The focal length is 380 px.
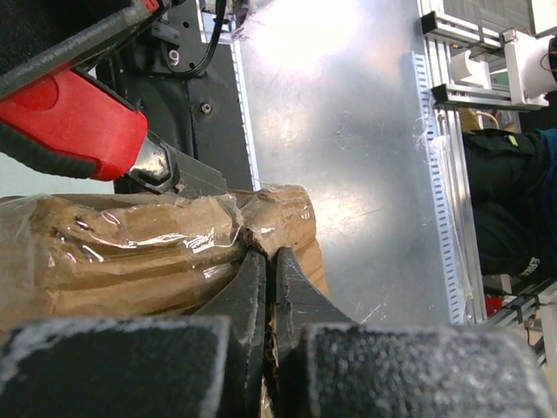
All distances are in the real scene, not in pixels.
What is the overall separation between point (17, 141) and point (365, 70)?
20.02 inches

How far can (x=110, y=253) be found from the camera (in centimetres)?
11.1

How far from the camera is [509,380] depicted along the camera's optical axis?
31 millimetres

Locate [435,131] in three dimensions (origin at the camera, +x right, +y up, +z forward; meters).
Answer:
(0.264, 0.129, 0.627)

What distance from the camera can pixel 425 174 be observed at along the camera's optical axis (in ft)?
1.969

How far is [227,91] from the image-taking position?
0.389 metres

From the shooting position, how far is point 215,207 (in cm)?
13.5

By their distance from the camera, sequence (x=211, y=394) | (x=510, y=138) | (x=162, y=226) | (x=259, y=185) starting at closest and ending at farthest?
(x=211, y=394) → (x=162, y=226) → (x=259, y=185) → (x=510, y=138)

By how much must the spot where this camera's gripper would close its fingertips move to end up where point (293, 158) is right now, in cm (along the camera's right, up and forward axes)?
(2.1, 7.7, 29.0)

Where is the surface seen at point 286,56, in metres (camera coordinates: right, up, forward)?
(0.010, 0.183, 0.447)

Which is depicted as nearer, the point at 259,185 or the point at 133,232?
the point at 133,232

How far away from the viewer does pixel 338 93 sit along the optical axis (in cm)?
49.6

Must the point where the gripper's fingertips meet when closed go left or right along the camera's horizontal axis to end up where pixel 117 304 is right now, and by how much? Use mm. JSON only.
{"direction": "left", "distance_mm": 45}

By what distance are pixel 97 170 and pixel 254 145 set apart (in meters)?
0.297

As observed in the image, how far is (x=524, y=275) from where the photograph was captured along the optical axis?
875 millimetres

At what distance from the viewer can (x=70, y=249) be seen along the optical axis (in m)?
0.104

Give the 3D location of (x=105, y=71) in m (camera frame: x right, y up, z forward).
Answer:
(-0.152, 0.120, 0.327)

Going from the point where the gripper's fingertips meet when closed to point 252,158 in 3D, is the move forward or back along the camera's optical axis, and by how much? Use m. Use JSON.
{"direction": "forward", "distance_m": 0.254}

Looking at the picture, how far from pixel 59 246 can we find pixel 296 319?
70 mm

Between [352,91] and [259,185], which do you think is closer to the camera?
[259,185]

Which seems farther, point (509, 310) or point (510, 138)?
point (510, 138)

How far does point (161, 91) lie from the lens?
1.141ft

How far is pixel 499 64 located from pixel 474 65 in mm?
114

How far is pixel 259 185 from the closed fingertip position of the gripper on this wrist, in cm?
26.2

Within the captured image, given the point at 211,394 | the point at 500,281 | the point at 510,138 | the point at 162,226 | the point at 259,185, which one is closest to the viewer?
the point at 211,394

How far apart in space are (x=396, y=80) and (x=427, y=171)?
153 millimetres

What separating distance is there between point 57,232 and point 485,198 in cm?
86.5
